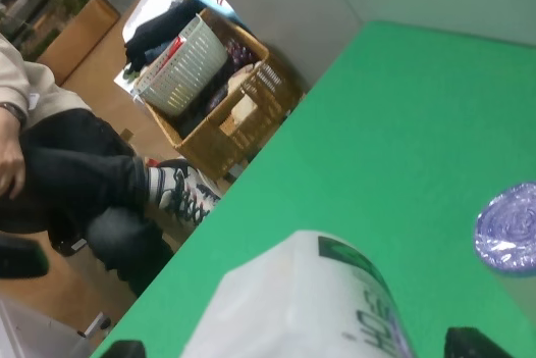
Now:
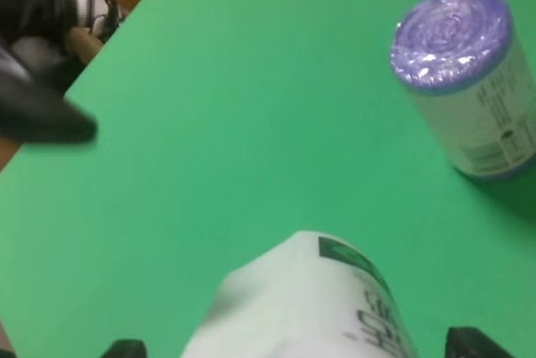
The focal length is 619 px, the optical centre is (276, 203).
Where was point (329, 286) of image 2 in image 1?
moved
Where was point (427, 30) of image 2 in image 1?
[505, 221]
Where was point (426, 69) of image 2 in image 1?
[508, 255]
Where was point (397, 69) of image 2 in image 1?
[483, 254]
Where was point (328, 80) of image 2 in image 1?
[410, 251]
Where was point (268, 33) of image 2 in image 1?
[352, 209]
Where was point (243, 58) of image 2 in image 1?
[329, 231]
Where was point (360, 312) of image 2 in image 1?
moved
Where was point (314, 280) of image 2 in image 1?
moved
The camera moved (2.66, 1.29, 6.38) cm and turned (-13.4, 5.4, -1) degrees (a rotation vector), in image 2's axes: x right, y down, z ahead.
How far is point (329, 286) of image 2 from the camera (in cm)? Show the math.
Match in image 1: it moved, so can't triangulate
Estimated depth: about 13.9 cm
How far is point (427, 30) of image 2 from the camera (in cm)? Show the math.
Match in image 1: (505, 221)
Lens distortion: small
With the camera's turn undone = (505, 221) rotated by (13.4, -5.4, 1) degrees = (445, 79)
Parallax in y = 79 - 30 = 49 px
Pixels from centre = 79 - 203 = -124 px
Depth = (focal length * move down - pixels from centre * move ahead) / parallax = (619 * 1.29 - (-124) * 6.38) / 49 = (798.51 - (-791.12)) / 49 = 1589.63 / 49 = 32.4 cm
